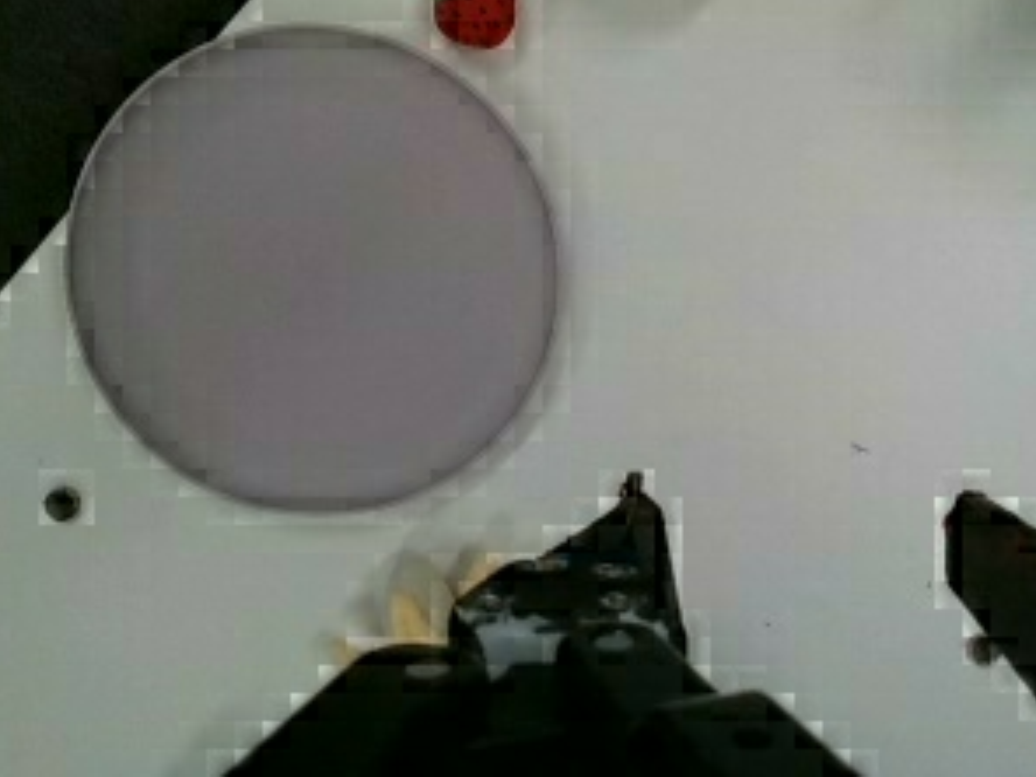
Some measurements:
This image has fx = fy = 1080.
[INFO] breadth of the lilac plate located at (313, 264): 23 centimetres.
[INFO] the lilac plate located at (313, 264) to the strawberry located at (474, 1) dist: 15 centimetres.
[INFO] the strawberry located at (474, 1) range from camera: 53 centimetres.
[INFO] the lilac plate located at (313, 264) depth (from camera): 52 centimetres.
